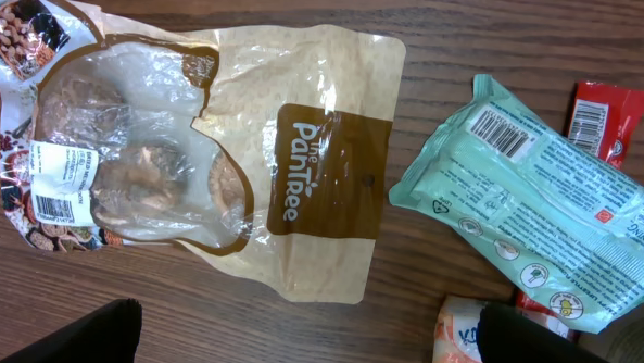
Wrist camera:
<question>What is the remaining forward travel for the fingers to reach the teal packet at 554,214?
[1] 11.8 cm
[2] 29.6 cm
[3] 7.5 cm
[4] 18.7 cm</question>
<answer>[3]</answer>
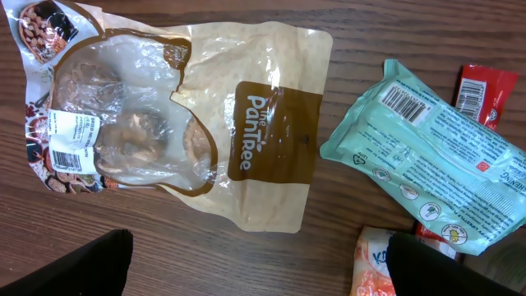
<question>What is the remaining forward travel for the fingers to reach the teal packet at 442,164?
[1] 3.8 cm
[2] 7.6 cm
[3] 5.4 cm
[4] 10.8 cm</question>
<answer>[2]</answer>
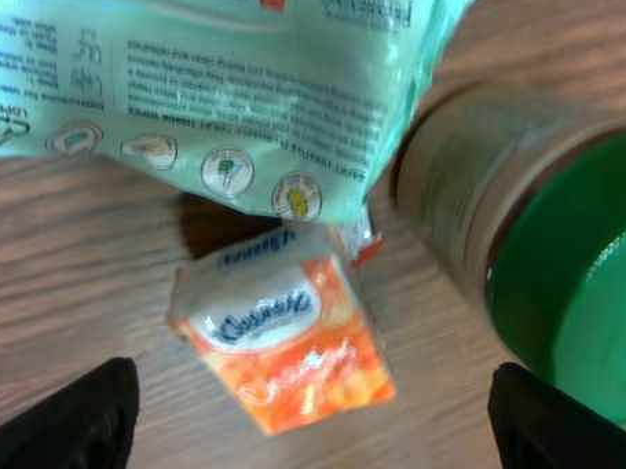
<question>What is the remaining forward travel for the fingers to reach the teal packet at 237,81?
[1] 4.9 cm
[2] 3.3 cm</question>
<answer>[2]</answer>
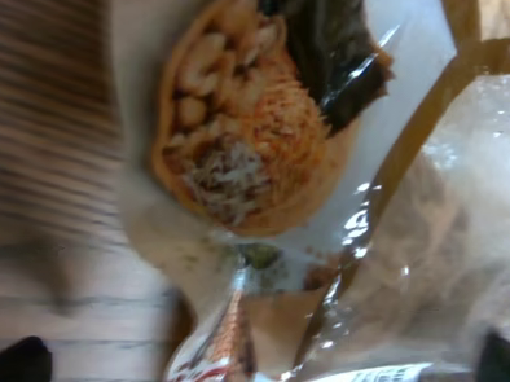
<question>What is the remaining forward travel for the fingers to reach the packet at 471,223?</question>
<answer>1.2 cm</answer>
